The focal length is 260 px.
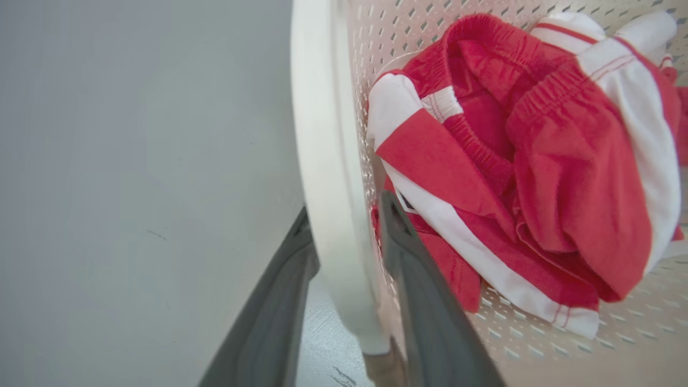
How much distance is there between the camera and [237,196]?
213 mm
